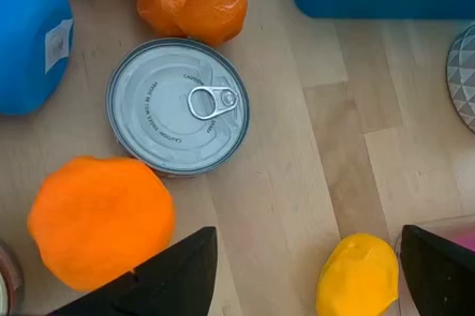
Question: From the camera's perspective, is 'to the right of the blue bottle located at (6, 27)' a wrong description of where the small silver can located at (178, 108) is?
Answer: no

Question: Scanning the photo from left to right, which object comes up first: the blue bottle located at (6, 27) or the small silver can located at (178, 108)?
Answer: the blue bottle

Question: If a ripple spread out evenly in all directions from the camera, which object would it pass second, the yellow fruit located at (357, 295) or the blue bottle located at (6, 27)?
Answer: the yellow fruit

